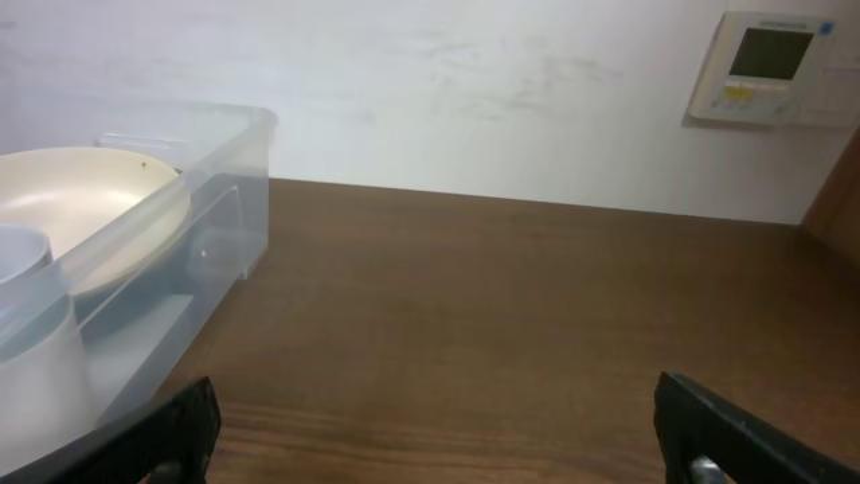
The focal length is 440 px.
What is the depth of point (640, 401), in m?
0.320
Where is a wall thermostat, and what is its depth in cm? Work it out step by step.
Location: (769, 49)
Opposite edges: (706, 63), (817, 74)
Size in pixels = sqrt((817 - 706)^2 + (74 - 63)^2) = 112 px
Real size: about 13.3 cm
Distance = focal length * real size / size in pixels = 440 * 13.3 / 112 = 52.2 cm
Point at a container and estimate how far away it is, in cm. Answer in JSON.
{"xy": [129, 327], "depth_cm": 24.2}
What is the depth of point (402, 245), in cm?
48.3
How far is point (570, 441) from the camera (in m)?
0.285
